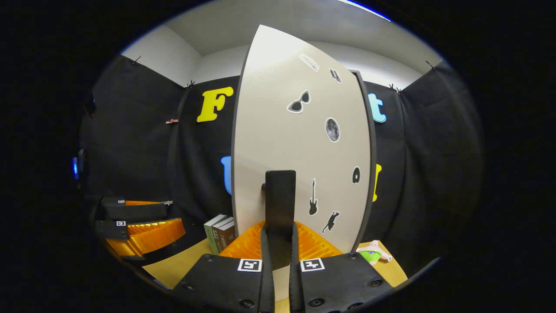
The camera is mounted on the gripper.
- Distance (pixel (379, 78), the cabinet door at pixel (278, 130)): 1.52 m
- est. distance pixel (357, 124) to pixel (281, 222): 0.33 m
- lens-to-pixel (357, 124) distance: 0.31 m
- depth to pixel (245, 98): 0.15 m
